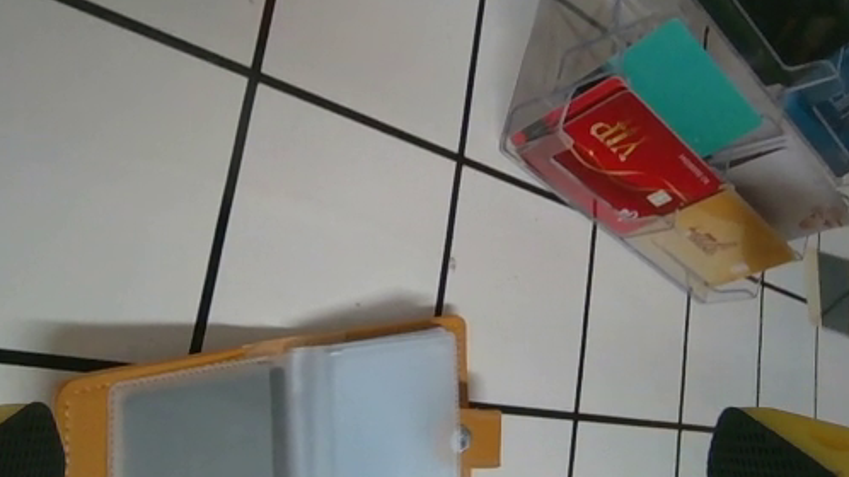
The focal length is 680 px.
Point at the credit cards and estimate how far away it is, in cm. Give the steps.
Location: (694, 87)
Edges: (660, 116), (718, 67)
Apparent size = sqrt((718 - 660)^2 + (116 - 67)^2) = 76 px
True size: about 3.0 cm
Depth = focal length * true size / apparent size = 680 * 3.0 / 76 = 26.8 cm
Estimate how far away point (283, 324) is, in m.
0.228
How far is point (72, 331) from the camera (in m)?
0.187
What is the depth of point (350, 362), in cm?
22.9
